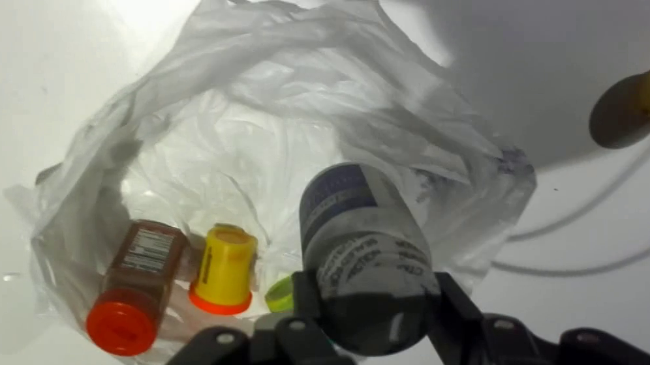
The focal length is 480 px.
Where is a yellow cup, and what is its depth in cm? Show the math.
Location: (226, 268)
Opposite edges: (214, 314), (241, 228)
Size in pixels = √((241 − 214)² + (314 − 228)²) = 90 px
Actual size ≈ 7.0 cm
Distance from the camera = focal length × actual size ÷ size in pixels = 480 × 7.0 ÷ 90 = 37.3 cm
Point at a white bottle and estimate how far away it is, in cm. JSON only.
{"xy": [346, 209], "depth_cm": 16.7}
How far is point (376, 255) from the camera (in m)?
0.148
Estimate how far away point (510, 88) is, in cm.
33.5
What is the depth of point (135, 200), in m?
0.370
